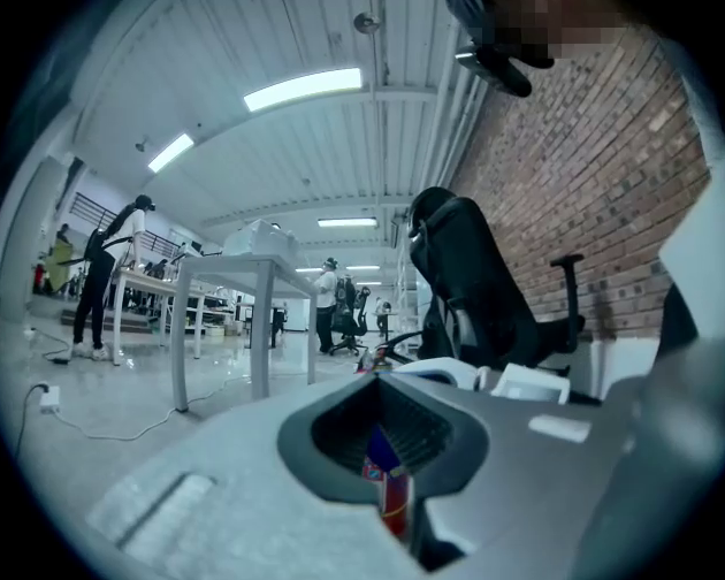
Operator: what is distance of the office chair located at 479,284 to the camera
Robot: Approx. 53.1 centimeters
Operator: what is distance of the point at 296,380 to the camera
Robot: Approx. 129.3 centimeters
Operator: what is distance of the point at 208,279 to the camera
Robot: Approx. 83.9 centimeters
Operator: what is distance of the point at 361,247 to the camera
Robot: Approx. 461.3 centimeters
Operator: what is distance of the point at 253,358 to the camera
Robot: Approx. 56.7 centimeters
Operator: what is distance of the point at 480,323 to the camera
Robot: Approx. 54.5 centimeters
